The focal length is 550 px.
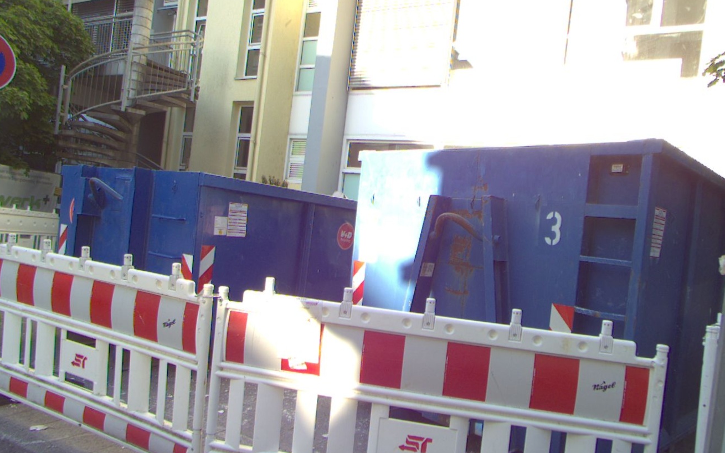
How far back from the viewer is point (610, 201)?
3.29m

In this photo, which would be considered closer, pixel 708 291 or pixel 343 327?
pixel 708 291

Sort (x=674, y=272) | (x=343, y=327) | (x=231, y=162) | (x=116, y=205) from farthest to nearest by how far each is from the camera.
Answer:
(x=231, y=162) > (x=343, y=327) > (x=116, y=205) > (x=674, y=272)

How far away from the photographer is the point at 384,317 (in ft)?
14.2

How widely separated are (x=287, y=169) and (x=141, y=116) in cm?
370

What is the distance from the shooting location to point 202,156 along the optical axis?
13.4 m

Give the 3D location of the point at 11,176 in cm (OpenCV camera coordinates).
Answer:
(-700, -93, 1127)

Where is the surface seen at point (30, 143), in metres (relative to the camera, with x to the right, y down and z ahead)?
(-6.84, -1.65, 11.69)

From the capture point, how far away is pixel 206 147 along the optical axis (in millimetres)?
13364

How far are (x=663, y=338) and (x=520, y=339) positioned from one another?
906mm

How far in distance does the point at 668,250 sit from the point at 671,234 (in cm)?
10

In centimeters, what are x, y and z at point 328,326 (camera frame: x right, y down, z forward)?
(-37, 106, 600)

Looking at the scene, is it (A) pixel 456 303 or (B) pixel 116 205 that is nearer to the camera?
(A) pixel 456 303

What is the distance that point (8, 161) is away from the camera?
1133cm

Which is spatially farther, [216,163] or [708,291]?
[216,163]

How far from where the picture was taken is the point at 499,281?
356 cm

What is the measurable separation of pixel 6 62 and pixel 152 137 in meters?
9.97

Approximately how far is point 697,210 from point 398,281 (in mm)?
2158

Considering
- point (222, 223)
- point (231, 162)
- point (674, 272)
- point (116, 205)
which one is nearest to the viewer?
point (674, 272)

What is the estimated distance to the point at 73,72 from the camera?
415 inches

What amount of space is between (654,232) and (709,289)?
1.63 m

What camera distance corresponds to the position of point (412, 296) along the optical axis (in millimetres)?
3903

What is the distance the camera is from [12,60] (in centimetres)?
561
